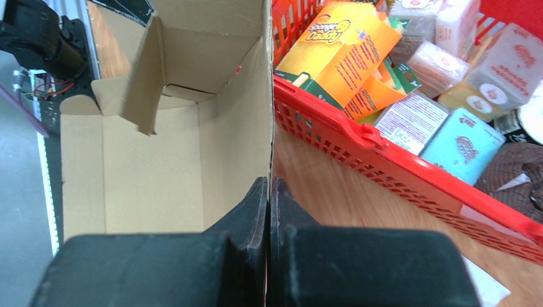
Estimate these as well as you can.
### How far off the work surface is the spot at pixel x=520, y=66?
About 13.5 centimeters.

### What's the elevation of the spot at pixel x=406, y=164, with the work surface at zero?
About 23.3 centimeters.

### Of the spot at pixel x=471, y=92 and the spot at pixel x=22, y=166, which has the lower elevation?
The spot at pixel x=22, y=166.

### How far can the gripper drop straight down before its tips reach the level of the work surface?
About 30.8 centimeters.

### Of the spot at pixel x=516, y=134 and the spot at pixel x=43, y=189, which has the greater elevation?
The spot at pixel x=516, y=134.

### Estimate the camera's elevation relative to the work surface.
About 45.7 centimeters.

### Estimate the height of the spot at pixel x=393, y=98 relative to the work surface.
About 11.6 centimeters.

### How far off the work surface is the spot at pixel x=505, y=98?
About 13.4 centimeters.

